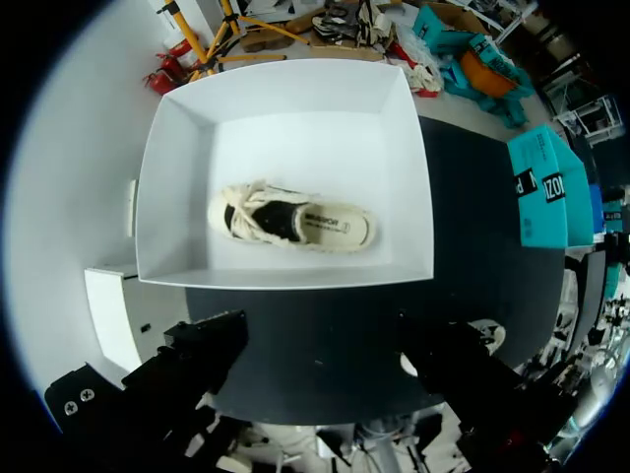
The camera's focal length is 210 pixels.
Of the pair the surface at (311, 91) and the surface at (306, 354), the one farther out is the surface at (306, 354).
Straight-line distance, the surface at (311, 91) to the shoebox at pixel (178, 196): 0.289 metres.
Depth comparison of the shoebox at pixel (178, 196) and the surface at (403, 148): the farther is the shoebox at pixel (178, 196).
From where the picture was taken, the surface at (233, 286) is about 0.207 metres away.
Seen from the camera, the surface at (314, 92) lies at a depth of 0.278 metres.
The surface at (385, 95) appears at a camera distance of 0.275 metres.
